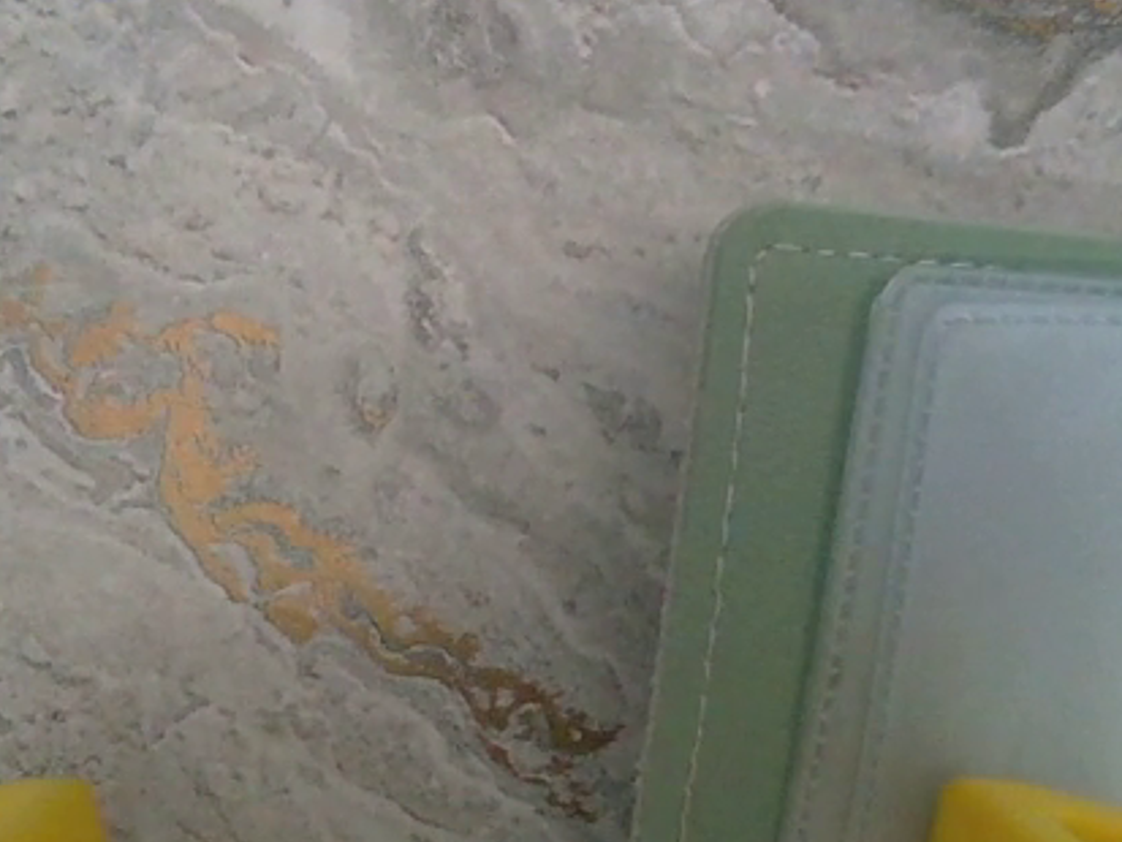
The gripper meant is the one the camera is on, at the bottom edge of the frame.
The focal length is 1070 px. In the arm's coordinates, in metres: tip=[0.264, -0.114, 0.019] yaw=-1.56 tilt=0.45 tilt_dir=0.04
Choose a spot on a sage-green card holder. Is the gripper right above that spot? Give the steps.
Sage-green card holder: at (737, 604)
Where the gripper would land: (515, 810)
Gap right in the image ~ 0.018 m
Gap up in the image ~ 0.021 m
Image right, in the arm's axes = (cos(yaw), sin(yaw)) = (cos(-1.56), sin(-1.56)) = (0.011, -1.000)
Image up, in the arm's axes = (-sin(yaw), cos(yaw)) = (1.000, 0.011)
Move = gap right * image right + gap up * image up = 0.018 * (0.011, -1.000) + 0.021 * (1.000, 0.011) = (0.021, -0.018) m
New position = tip + move = (0.264, -0.114) + (0.021, -0.018) = (0.285, -0.132) m
Distance to move = sqrt(0.021**2 + (-0.018)**2) = 0.028 m
Lined up (within 0.02 m)? 0.028 >= 0.02, so no
